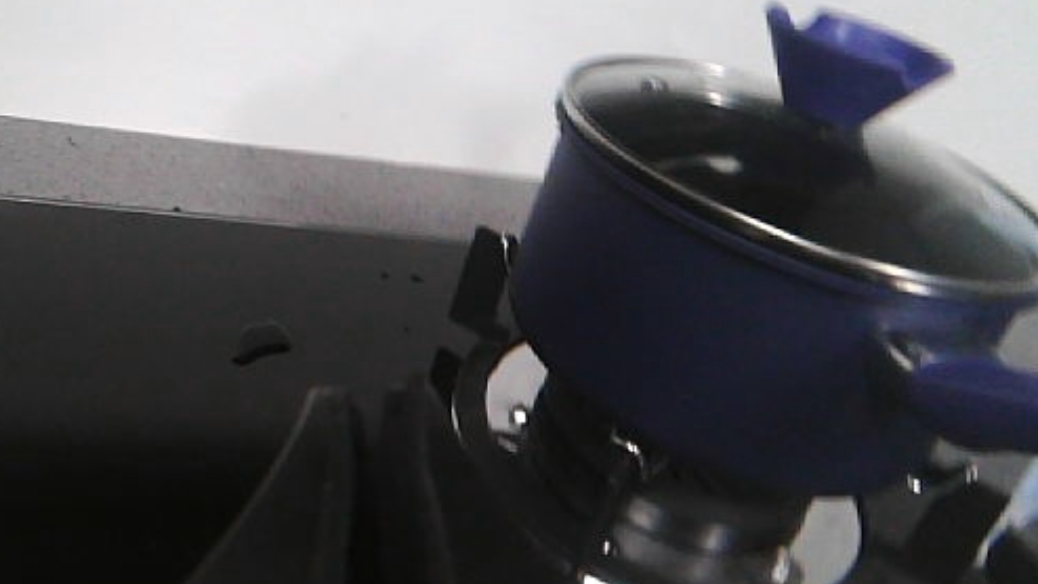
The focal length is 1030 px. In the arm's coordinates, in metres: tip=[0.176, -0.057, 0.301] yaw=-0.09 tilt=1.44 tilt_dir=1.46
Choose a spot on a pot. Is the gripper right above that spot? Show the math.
Pot: at (713, 318)
Going straight down, the gripper lands: below the picture
Error right in the picture ≈ 0.117 m
Error up in the picture ≈ 0.158 m
Picture right, in the arm's axes = (cos(yaw), sin(yaw)) = (cos(-0.09), sin(-0.09)) = (0.996, -0.090)
Picture up, in the arm's axes = (-sin(yaw), cos(yaw)) = (0.090, 0.996)
Move = error right * picture right + error up * picture up = 0.117 * (0.996, -0.090) + 0.158 * (0.090, 0.996) = (0.131, 0.147) m
New position = tip + move = (0.176, -0.057) + (0.131, 0.147) = (0.307, 0.090) m
Distance to move = sqrt(0.131^2 + 0.147^2) = 0.197 m
Lined up (within 0.02 m)? 0.197 >= 0.02, so no
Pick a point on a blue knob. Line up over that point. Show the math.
Blue knob: at (847, 61)
Going straight down, the gripper lands: below the picture
Error right in the picture ≈ 0.149 m
Error up in the picture ≈ 0.204 m
Picture right, in the arm's axes = (cos(yaw), sin(yaw)) = (cos(-0.09), sin(-0.09)) = (0.996, -0.090)
Picture up, in the arm's axes = (-sin(yaw), cos(yaw)) = (0.090, 0.996)
Move = error right * picture right + error up * picture up = 0.149 * (0.996, -0.090) + 0.204 * (0.090, 0.996) = (0.167, 0.190) m
New position = tip + move = (0.176, -0.057) + (0.167, 0.190) = (0.343, 0.133) m
Distance to move = sqrt(0.167^2 + 0.190^2) = 0.253 m
Lined up before moving (within 0.02 m)? 0.253 >= 0.02, so no
